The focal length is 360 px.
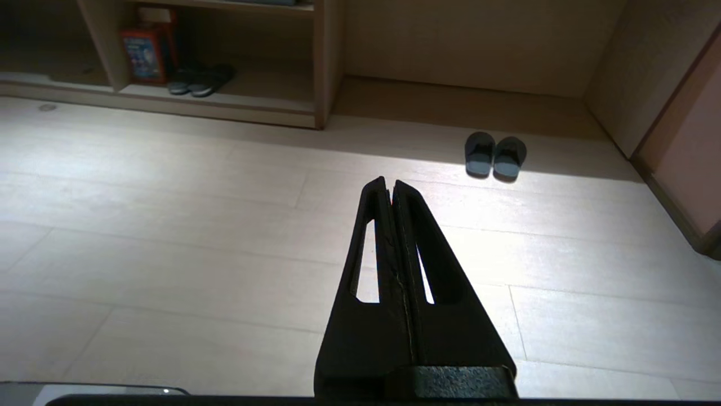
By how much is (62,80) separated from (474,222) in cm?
167.7

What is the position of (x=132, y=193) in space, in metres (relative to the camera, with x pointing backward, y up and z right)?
(-1.088, 0.028, -0.697)

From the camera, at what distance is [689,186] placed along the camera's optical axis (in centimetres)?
110.6

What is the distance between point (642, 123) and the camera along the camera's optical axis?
1306mm

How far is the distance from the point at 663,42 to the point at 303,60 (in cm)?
141.2

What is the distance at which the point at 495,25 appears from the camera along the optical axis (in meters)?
1.58

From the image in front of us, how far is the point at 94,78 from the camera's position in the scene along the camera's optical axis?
1463 mm

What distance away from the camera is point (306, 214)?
1070mm

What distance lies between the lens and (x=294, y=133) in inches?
54.52

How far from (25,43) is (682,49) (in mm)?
2666

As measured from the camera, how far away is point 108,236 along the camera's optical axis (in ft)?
3.14

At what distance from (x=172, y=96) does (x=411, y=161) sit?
3.134ft

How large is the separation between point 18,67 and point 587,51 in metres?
2.44

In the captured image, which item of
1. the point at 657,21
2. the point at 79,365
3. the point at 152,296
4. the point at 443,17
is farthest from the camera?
the point at 443,17

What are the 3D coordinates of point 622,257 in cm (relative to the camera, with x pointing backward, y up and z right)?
(-100.9, -15.5, 73.0)

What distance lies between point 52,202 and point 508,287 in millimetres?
1289

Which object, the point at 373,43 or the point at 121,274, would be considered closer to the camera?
the point at 121,274

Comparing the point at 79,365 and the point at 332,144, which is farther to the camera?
the point at 332,144

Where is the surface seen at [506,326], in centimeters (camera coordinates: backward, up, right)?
(-82.8, -28.4, 33.1)

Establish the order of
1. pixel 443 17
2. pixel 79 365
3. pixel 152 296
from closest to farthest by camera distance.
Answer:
pixel 79 365 < pixel 152 296 < pixel 443 17

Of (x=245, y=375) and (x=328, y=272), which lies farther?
(x=328, y=272)

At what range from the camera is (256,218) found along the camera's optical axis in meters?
1.04

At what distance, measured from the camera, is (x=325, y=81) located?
1314mm
